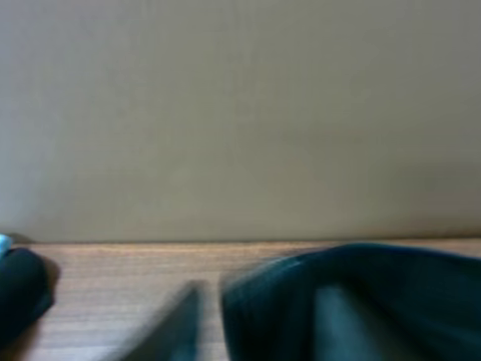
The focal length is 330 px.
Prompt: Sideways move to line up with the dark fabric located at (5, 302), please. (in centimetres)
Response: Left by 23.1 cm

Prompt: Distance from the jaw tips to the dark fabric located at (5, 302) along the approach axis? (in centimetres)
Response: 13.6 cm

